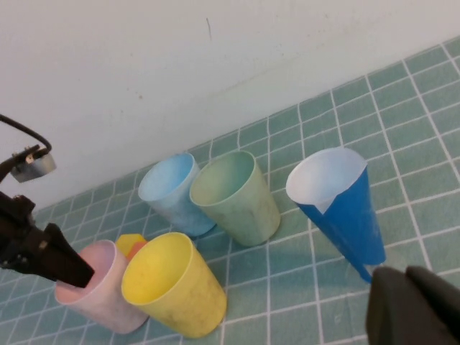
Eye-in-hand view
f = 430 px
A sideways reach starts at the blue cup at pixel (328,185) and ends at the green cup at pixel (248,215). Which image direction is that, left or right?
left
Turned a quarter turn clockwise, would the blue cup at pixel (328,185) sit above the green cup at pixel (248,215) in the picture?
no
